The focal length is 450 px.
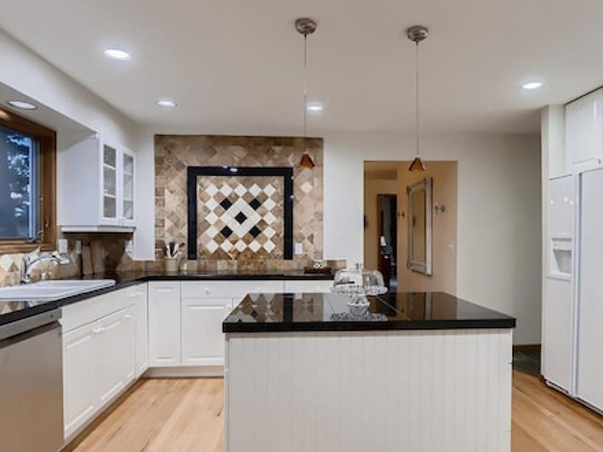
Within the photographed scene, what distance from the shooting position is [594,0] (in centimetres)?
206

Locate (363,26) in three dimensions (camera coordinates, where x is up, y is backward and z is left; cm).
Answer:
(103, -241, -33)

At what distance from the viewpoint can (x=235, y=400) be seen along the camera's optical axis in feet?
5.84

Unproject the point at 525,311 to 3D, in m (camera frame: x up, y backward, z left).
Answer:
(-0.89, -4.50, -2.33)

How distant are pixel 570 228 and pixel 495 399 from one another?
199 cm

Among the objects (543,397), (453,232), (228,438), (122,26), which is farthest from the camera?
(453,232)

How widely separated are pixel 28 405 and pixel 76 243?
2.06m

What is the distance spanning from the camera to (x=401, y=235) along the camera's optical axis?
7.43 meters

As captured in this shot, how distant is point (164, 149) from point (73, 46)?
6.37ft

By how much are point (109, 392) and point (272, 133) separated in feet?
9.01

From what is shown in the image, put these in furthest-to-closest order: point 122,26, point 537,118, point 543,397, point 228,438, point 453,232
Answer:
point 453,232 > point 537,118 > point 543,397 > point 122,26 > point 228,438

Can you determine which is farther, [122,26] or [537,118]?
[537,118]

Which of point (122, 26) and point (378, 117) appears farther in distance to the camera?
point (378, 117)

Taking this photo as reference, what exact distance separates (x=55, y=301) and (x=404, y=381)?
1.82 meters

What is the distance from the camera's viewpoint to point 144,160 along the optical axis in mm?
4675

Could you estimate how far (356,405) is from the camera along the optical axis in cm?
178

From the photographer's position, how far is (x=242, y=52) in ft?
9.18

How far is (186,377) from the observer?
4061mm

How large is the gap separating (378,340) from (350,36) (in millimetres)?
1657

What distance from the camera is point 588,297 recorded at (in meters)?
2.97

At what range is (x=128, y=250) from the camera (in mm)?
4599

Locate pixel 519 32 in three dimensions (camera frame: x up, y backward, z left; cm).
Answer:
(103, -240, -117)
